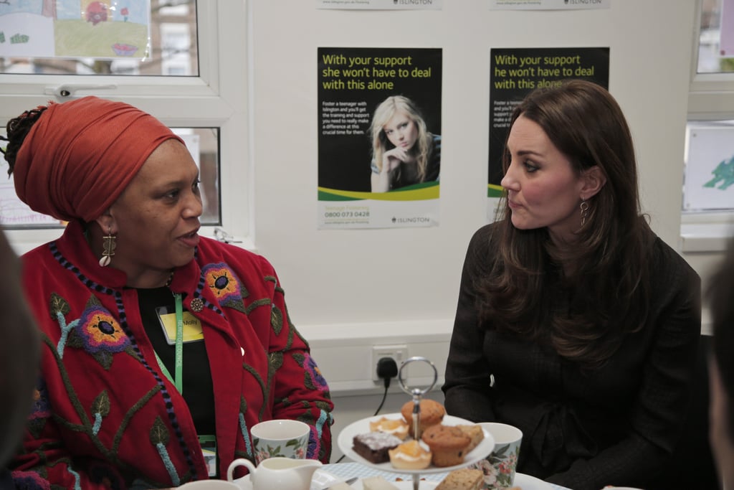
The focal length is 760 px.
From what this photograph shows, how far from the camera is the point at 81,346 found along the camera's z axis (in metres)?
1.57

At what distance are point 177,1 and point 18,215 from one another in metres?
0.88

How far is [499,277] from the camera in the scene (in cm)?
189

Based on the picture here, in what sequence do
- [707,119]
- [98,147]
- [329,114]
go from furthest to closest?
[707,119], [329,114], [98,147]

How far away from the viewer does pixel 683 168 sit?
104 inches

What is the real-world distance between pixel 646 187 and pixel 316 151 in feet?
3.76

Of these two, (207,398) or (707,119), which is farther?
(707,119)

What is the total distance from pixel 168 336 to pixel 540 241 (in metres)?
0.93

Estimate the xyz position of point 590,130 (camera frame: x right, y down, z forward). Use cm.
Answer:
(52, -27, 177)

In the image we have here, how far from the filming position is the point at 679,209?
104 inches

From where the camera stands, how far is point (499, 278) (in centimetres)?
189

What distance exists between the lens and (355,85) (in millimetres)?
2398

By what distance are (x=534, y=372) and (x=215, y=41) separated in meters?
1.49

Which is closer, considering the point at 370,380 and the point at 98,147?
the point at 98,147

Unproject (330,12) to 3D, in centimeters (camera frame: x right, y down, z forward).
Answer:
(-11, -72, 234)

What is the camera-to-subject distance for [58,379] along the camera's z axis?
1535 mm

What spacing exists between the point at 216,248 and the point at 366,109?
2.62 feet

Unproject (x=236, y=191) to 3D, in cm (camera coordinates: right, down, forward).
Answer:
(-44, -18, 256)

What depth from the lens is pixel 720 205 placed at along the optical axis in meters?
2.94

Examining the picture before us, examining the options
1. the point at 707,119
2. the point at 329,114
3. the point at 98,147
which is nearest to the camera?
the point at 98,147

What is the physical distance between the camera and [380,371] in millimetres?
2434

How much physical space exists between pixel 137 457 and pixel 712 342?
118cm

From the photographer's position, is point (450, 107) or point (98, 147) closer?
point (98, 147)
